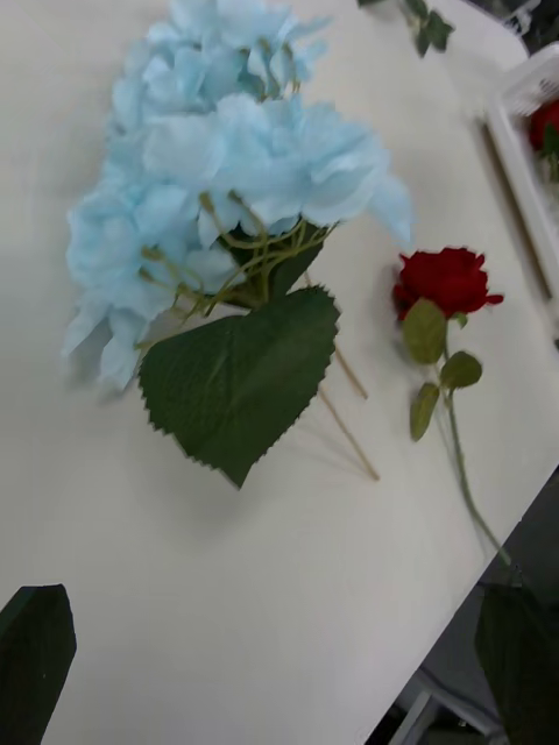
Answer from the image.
1. Please state where the big green leaf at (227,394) is relative to the camera as three numbers (x, y, z) in centimetres, using axes x right, y down, z forward.
(-1.9, 0.8, 17.8)
2. Report the vector from the camera to the red flower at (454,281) as three numbers in centimetres, with axes x right, y down, z forward.
(14.8, -7.7, 38.0)
